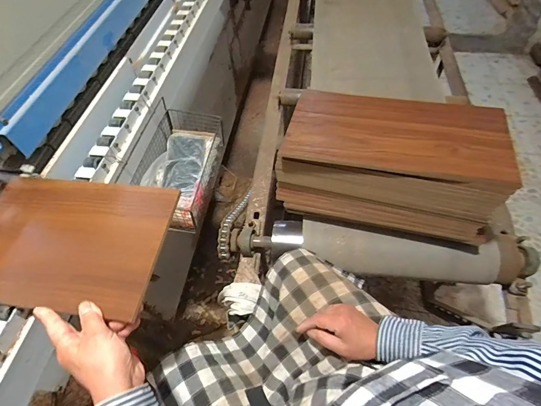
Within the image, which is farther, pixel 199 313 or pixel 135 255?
pixel 199 313

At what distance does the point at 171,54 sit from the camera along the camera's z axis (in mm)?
750

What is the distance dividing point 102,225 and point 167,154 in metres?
0.301

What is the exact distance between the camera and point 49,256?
1.371 ft

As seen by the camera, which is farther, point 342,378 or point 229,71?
point 229,71

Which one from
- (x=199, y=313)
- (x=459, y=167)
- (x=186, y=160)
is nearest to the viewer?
(x=459, y=167)

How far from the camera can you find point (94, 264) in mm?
411

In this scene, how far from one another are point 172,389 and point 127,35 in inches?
30.51

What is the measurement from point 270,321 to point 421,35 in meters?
1.125

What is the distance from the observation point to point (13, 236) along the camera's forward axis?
0.438 meters

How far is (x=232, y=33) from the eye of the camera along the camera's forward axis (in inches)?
62.22

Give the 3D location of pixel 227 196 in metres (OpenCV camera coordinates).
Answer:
(-0.224, -0.033, 1.615)

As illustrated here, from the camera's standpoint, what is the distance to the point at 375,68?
3.666 ft

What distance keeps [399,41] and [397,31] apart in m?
0.041

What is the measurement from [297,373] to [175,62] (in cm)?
75.1

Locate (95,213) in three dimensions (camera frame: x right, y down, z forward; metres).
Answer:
(-0.257, 0.015, 0.455)

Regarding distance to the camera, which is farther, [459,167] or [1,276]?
[459,167]

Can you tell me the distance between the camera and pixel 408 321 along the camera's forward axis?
0.504m

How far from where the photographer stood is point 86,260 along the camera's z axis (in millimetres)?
413

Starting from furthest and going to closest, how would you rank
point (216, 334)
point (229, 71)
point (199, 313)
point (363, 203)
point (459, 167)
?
point (229, 71) > point (199, 313) > point (216, 334) > point (363, 203) > point (459, 167)

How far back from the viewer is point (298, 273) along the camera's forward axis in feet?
1.934

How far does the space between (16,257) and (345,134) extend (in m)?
0.551

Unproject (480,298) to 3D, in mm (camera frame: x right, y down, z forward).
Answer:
(867, 395, 1279)
